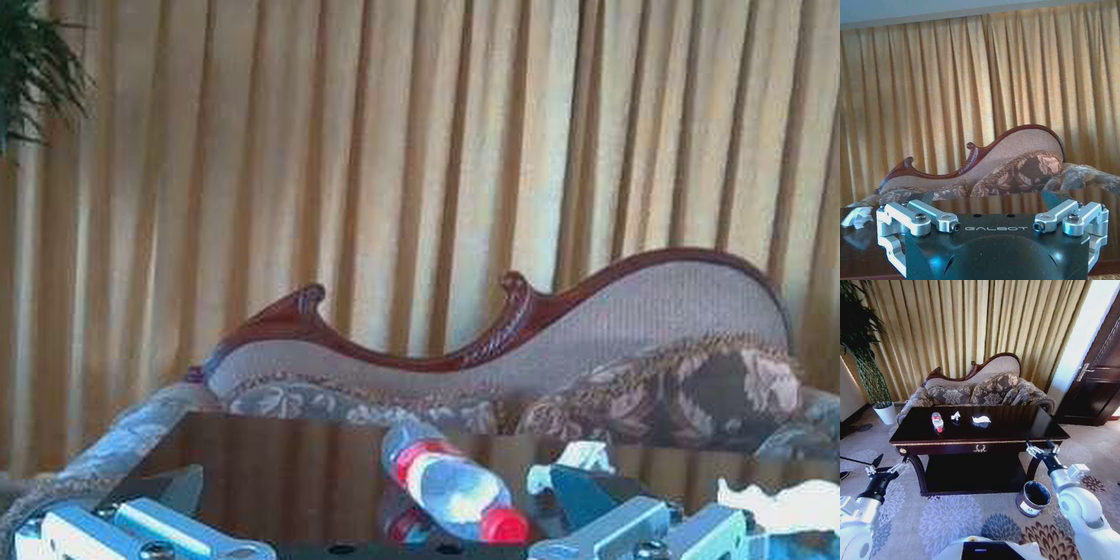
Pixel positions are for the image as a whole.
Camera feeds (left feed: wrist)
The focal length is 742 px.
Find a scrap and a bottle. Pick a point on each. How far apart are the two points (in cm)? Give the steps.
Scrap: pixel (808, 507), depth ≈ 65.2 cm
Bottle: pixel (450, 487), depth ≈ 59.9 cm
Gap in the image plane ≈ 32.9 cm
Depth gap = 65.2 - 59.9 = 5.3 cm
Straight-line distance = √(gap in the image plane² + depth gap²) = √(32.9² + 5.3²) = 33.3 cm
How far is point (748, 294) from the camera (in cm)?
204.3
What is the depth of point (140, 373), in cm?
266.1
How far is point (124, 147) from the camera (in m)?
2.582
